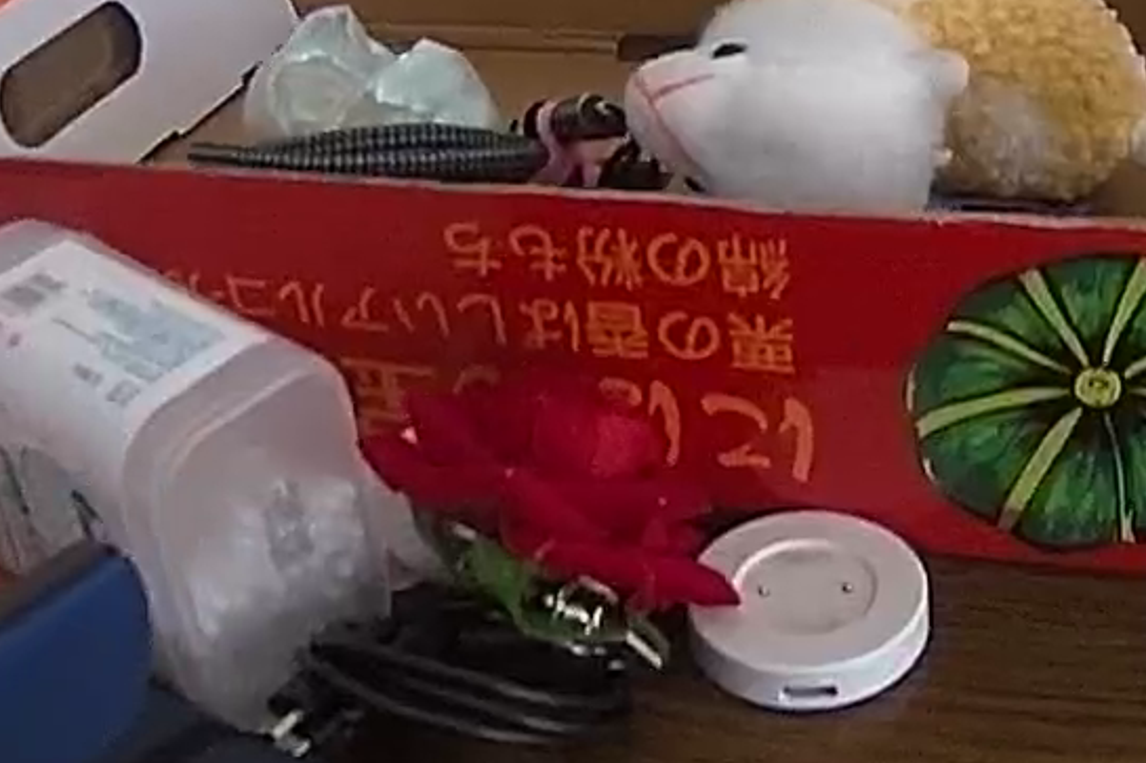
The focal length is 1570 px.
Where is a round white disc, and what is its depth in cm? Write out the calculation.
Position in the image: (827, 623)
Edges: (694, 610), (928, 610)
Apparent size = 928 − 694 = 234 px
Actual size ≈ 3.8 cm
Depth = focal length × actual size ÷ apparent size = 1570 × 3.8 ÷ 234 = 25.5 cm
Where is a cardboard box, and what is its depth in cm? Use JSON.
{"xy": [791, 347], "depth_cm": 25.3}
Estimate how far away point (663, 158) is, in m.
0.309
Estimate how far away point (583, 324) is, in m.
0.263
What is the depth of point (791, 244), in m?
0.243
